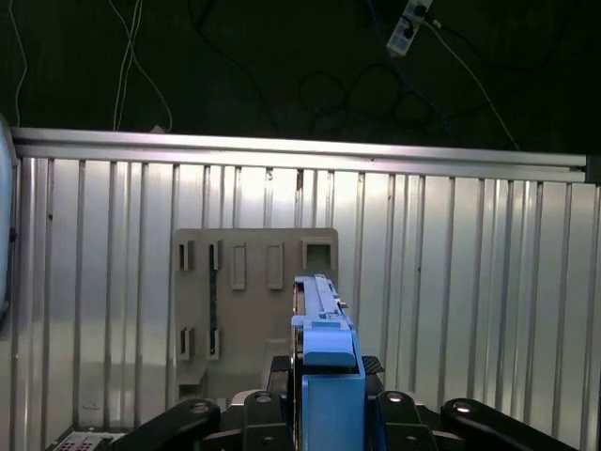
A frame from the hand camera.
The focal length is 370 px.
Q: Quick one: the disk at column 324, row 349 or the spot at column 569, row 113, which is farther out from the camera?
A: spot at column 569, row 113
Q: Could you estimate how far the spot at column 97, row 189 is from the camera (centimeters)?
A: 47.4
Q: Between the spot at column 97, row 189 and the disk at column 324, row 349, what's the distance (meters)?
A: 0.446
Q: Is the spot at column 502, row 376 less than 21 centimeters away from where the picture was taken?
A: No
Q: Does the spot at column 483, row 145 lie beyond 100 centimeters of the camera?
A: Yes
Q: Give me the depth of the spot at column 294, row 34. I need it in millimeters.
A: 1305
